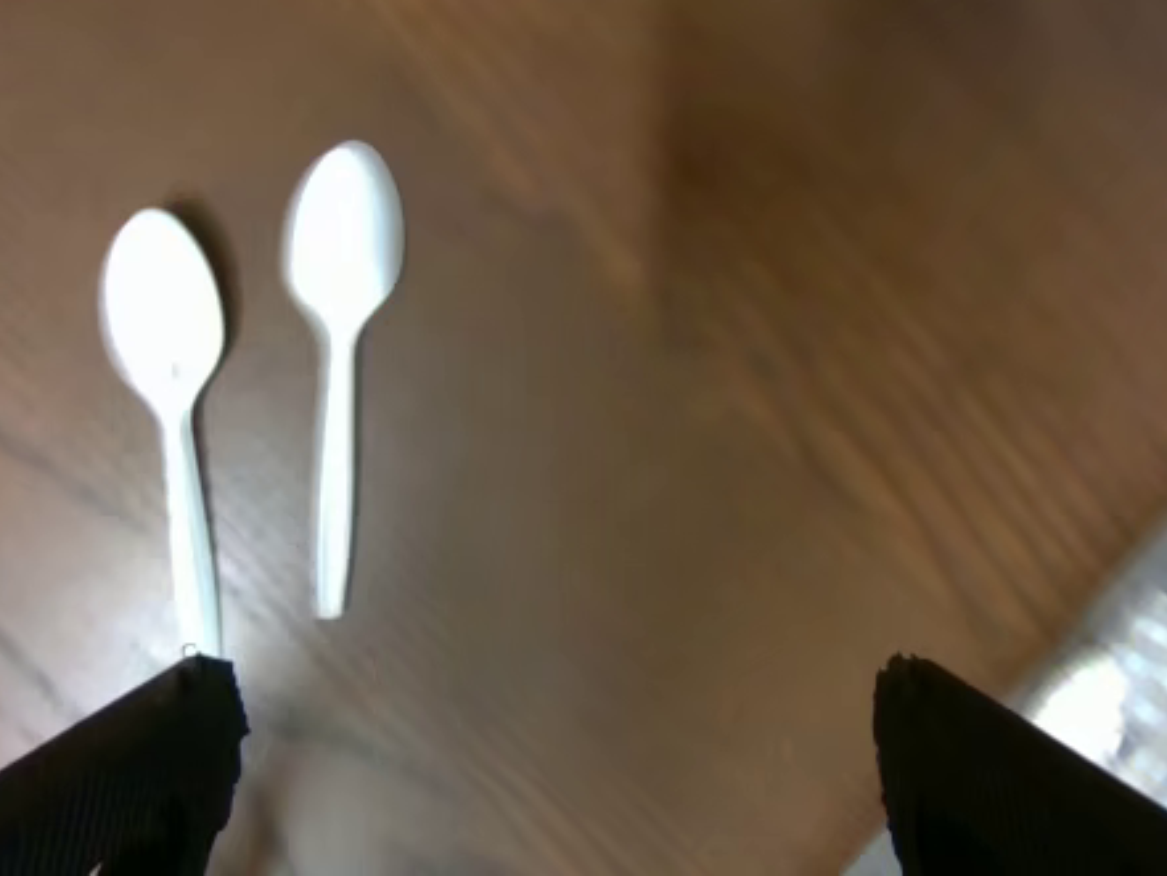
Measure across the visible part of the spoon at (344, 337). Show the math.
Real size ≈ 16.7 cm
Endpoints: (344, 144), (344, 612)
Size in pixels = 612 - 144 = 468 px
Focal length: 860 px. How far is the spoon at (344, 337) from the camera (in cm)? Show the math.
Distance from the camera = focal length · real size / size in pixels = 860 · 16.7 / 468 = 30.7 cm
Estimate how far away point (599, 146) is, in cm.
30.6
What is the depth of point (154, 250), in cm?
28.7
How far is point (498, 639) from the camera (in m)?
0.321
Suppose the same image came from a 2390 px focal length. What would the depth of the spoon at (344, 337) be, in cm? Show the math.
Distance from the camera = focal length · real size / size in pixels = 2390 · 16.7 / 468 = 85.3 cm
